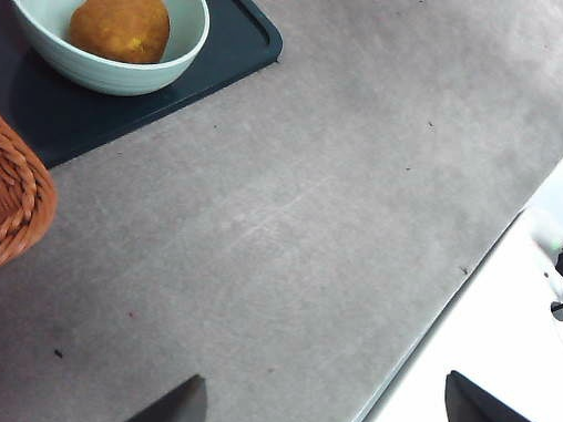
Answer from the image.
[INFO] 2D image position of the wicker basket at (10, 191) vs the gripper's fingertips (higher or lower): higher
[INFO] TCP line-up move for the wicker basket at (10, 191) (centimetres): 15.5 left, then 1.9 up
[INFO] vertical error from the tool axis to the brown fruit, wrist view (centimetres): 9.9 up
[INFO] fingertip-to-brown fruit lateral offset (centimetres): 13.4 left
